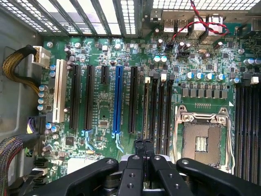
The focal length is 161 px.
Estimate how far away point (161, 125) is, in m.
0.21
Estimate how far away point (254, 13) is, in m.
0.19
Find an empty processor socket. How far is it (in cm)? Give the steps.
Position in the image: (202, 141)
Opposite edges: (184, 143), (219, 144)
Apparent size = sqrt((219 - 184)**2 + (144 - 143)**2) = 35 px
Real size ~ 4.6 cm
Depth = focal length * real size / apparent size = 161 * 4.6 / 35 = 21.2 cm
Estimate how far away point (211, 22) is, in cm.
18.7
